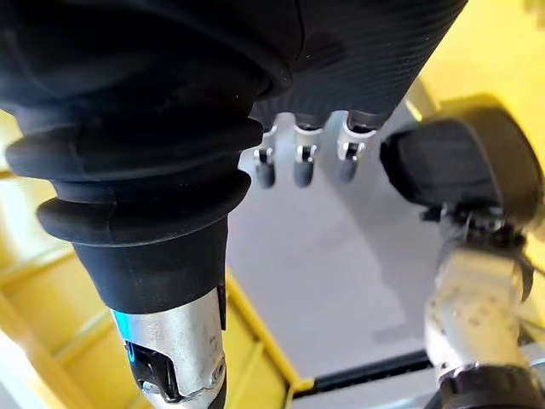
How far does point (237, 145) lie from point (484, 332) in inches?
9.50

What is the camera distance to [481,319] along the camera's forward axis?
20.0 centimetres

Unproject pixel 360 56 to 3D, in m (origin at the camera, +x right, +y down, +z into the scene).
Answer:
(0.028, -0.046, 0.076)

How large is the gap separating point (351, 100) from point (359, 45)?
30mm

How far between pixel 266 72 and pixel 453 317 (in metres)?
0.24

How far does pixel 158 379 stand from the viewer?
0.08 meters

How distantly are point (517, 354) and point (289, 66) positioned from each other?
0.26 metres

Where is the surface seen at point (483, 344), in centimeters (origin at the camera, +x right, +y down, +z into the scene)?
(16.2, 9.7, 19.0)

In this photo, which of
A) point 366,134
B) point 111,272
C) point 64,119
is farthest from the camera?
point 366,134

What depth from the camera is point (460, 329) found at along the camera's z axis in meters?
0.20

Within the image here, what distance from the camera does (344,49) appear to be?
2.86 inches

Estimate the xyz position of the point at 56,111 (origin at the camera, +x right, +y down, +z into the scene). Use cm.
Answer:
(-3.9, -1.9, 4.7)

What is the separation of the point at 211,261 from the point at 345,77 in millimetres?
74

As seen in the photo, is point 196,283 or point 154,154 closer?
point 154,154

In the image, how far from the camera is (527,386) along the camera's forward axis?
16.7 cm

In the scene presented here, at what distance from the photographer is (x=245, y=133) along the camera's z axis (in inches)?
2.58

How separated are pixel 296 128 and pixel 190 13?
0.12 meters

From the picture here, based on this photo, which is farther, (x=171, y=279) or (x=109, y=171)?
(x=171, y=279)

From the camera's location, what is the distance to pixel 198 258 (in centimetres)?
7.6

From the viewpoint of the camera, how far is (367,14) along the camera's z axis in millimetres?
61

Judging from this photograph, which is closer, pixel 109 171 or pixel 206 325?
pixel 109 171

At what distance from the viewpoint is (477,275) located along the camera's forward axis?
22.2cm

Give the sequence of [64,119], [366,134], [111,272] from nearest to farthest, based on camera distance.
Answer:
1. [64,119]
2. [111,272]
3. [366,134]
